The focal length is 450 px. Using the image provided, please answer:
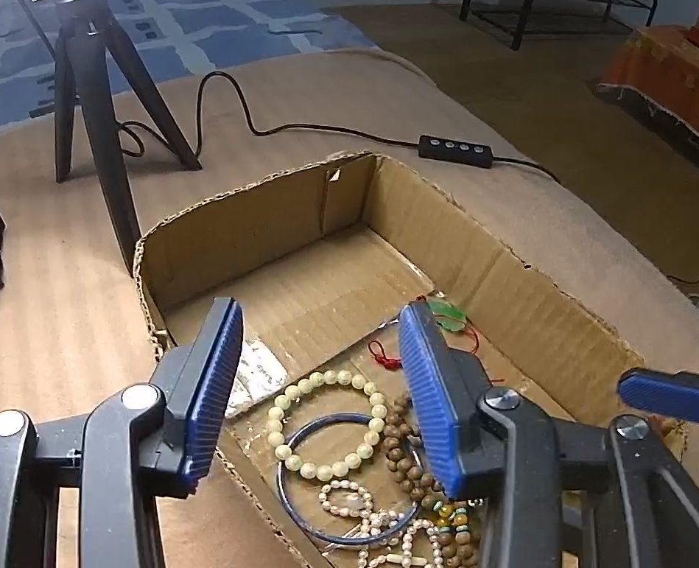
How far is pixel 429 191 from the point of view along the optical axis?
10.46 inches

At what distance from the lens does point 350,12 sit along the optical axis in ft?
5.165

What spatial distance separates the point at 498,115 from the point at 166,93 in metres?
1.009

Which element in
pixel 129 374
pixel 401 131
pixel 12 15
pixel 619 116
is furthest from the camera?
pixel 619 116

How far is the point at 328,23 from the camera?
61.8cm

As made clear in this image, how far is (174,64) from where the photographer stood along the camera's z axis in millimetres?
479

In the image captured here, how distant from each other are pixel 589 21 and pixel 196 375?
294.6cm

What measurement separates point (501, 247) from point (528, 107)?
119.1cm

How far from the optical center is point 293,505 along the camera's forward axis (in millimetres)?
196

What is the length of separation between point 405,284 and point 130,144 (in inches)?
10.40

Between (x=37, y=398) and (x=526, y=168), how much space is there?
0.436 metres

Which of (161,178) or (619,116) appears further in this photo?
(619,116)

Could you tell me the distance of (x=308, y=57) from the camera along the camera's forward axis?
0.498 meters

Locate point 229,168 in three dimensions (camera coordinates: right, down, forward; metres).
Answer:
(-0.098, -0.093, 0.354)

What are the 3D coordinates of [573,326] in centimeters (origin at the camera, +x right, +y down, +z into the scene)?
(12.1, 2.8, 22.6)

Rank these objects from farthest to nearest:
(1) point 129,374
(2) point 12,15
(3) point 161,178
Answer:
(2) point 12,15 > (3) point 161,178 > (1) point 129,374

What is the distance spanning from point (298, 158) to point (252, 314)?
16.9 centimetres

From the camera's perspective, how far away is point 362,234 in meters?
0.310

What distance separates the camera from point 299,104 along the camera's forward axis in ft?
1.393

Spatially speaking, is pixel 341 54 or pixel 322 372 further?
pixel 341 54

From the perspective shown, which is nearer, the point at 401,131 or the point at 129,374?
the point at 129,374

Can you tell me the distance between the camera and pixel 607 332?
8.35 inches

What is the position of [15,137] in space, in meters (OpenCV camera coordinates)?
(-0.326, -0.127, 0.337)
